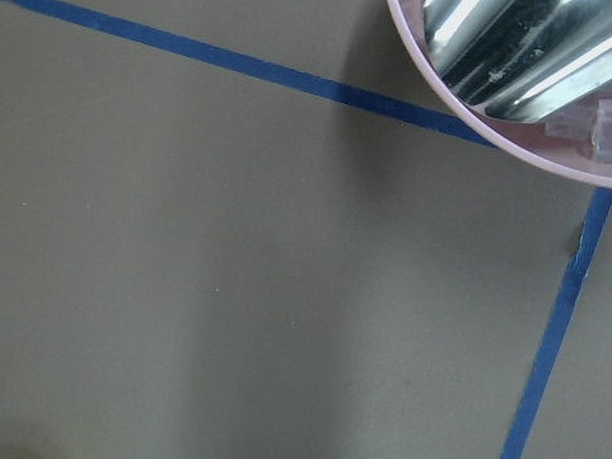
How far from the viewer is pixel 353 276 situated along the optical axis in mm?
325

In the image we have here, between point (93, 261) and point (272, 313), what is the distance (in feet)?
0.36

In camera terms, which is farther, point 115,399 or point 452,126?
point 115,399

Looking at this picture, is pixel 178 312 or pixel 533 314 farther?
pixel 178 312

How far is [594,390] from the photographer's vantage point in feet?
1.03

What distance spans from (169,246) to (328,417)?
132 mm

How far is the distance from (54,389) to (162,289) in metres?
0.09

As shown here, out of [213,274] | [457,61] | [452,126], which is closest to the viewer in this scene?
[457,61]

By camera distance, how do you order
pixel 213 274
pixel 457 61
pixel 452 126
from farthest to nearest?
pixel 213 274 → pixel 452 126 → pixel 457 61

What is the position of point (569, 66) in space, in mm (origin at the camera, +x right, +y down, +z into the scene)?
(106, -65, 235)

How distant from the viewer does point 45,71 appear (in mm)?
338

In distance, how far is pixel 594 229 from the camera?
307 millimetres

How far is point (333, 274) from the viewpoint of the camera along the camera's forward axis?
32.6 cm

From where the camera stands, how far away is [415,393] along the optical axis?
0.33 meters

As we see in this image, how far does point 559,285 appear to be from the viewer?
12.26 inches

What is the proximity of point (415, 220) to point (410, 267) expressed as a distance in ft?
0.09

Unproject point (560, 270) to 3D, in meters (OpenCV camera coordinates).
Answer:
(0.134, 0.021, 0.311)

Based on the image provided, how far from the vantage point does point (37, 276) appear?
347 mm

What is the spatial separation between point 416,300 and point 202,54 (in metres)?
0.18

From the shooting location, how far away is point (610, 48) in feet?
0.75

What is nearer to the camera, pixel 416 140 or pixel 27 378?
pixel 416 140

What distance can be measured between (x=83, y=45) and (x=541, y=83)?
0.25 meters

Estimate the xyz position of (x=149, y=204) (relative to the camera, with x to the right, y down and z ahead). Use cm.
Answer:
(-9.0, -1.5, 33.6)
